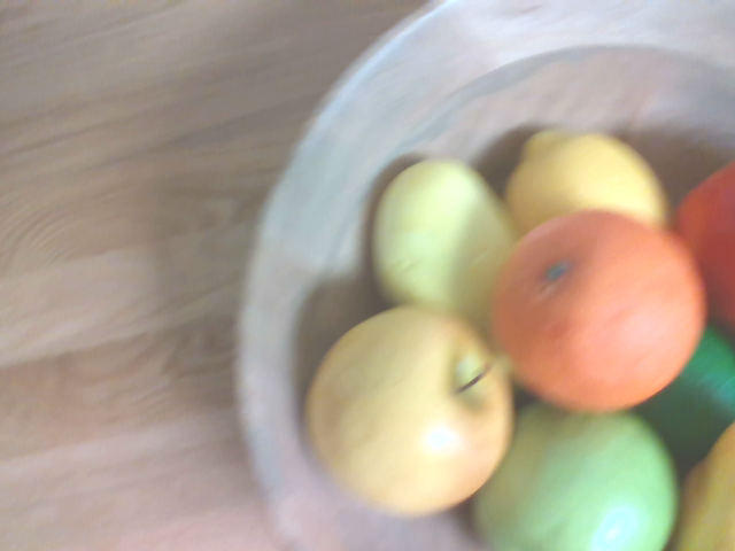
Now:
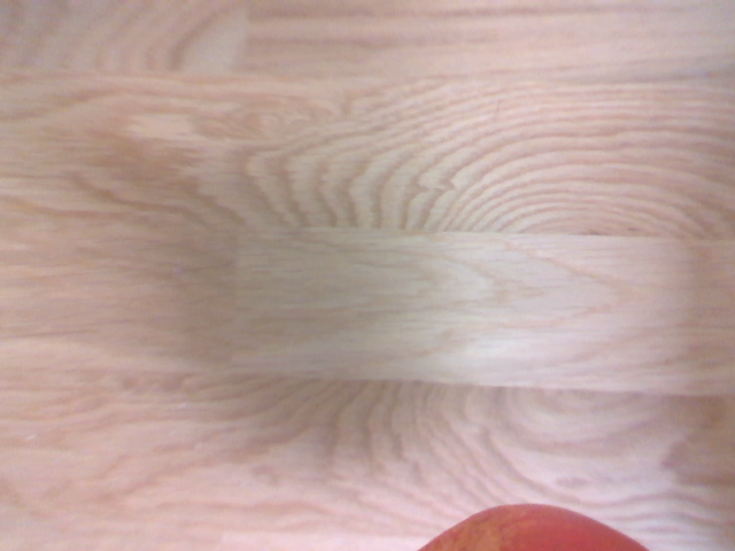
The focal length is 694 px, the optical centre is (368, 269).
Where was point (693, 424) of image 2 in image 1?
[207, 327]
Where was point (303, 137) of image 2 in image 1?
out of view
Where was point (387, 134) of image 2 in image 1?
[7, 213]
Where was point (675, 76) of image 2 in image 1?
[159, 145]
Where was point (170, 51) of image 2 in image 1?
out of view
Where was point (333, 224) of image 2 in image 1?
out of view
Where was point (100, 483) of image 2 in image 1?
out of view
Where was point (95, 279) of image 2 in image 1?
out of view
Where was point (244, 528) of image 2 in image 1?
out of view
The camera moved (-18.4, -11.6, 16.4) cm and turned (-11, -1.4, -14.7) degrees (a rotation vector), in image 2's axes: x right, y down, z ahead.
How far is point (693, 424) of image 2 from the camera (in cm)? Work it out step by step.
In image 1: (207, 327)
Lens distortion: small
Without the rotation = (207, 327) rotated by (11, 1.4, 14.7) degrees = (231, 154)
Shift in x = 231 - 693 = -462 px
Pixels from centre = 231 - 368 = -137 px
Depth = (focal length × move right - pixels from centre × move ahead) / shift = (694 × (-18.4) - (-137) × 16.4) / (-462) = (-12769.6 - (-2246.8)) / (-462) = -10522.8 / (-462) = 22.8 cm
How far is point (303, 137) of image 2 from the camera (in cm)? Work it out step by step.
In image 1: out of view, so can't triangulate
Depth ≈ 23.7 cm
